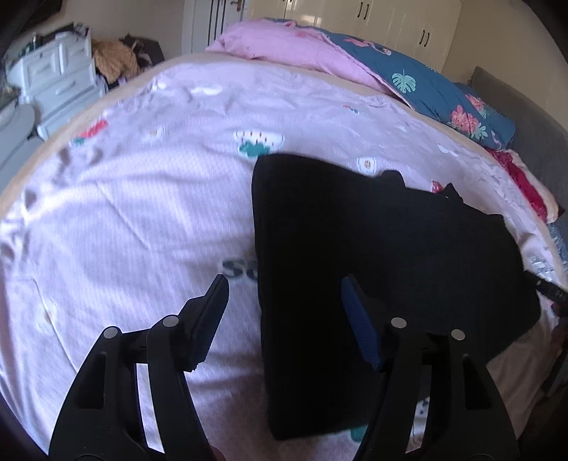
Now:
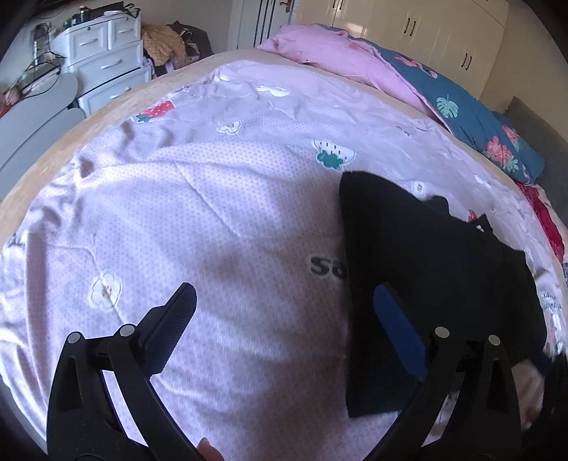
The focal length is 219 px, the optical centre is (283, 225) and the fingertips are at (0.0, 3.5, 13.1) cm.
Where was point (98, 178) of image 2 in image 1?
[40, 208]
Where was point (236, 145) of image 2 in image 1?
[153, 153]
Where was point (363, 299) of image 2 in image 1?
[274, 300]
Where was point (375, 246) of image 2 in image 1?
[294, 239]
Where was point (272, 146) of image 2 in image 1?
[186, 147]
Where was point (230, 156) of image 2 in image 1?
[146, 165]
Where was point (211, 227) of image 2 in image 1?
[125, 242]
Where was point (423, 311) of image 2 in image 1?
[376, 300]
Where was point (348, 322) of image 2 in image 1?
[260, 331]
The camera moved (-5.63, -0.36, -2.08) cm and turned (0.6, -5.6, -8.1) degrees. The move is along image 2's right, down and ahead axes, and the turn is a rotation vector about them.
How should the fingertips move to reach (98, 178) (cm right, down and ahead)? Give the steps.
In image 1: (40, 208)
Lens distortion: too large to triangulate
Depth ≈ 18.2 cm
Right of the camera ≈ -21.7 cm
Down from the camera ≈ -5.6 cm
Offset = (right, down, depth) - fingertips = (-21.7, -5.6, 18.2) - (0.0, 3.5, 13.1) = (-21.7, -9.1, 5.1) cm
Would closing now pinch that exact spot? no
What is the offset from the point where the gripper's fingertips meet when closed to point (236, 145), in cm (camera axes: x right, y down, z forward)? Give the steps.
In image 1: (153, 153)
Lens distortion: too large to triangulate
Depth ≈ 23.3 cm
Right of the camera ≈ -5.4 cm
Down from the camera ≈ -9.2 cm
Offset = (right, down, depth) - fingertips = (-5.4, -9.2, 23.3) - (0.0, 3.5, 13.1) = (-5.4, -12.7, 10.2) cm
Would closing now pinch that exact spot? no
